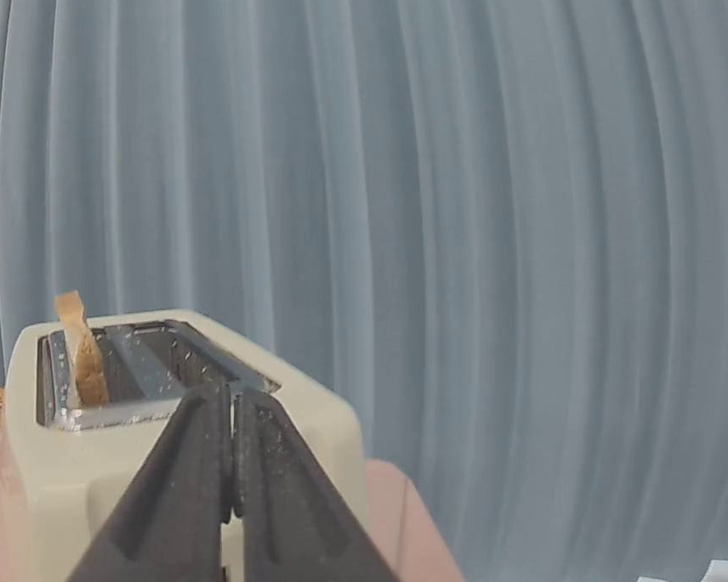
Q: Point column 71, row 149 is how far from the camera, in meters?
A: 0.91 m
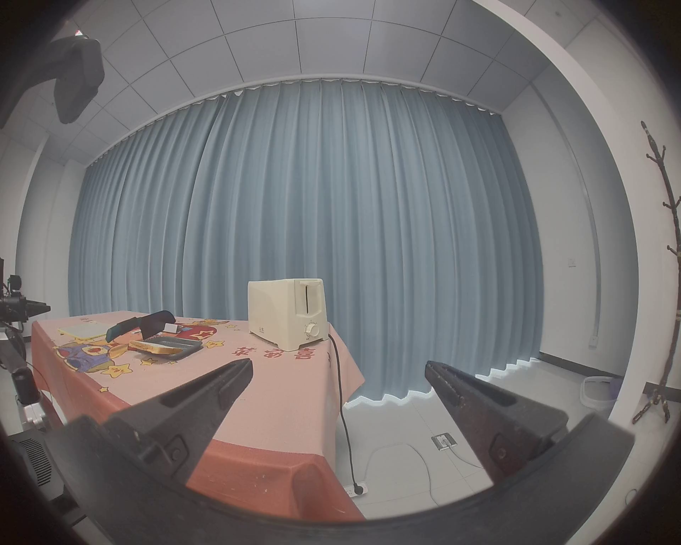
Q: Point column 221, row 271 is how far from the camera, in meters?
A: 1.19 m
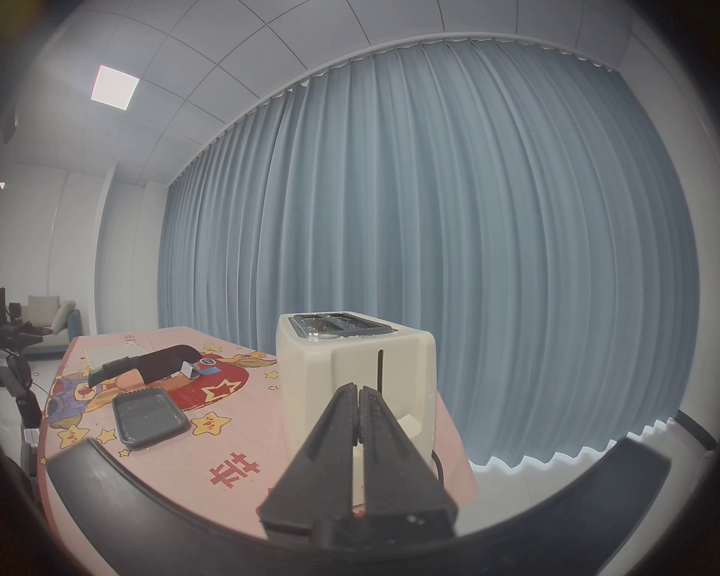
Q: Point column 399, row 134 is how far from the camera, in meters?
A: 0.90 m
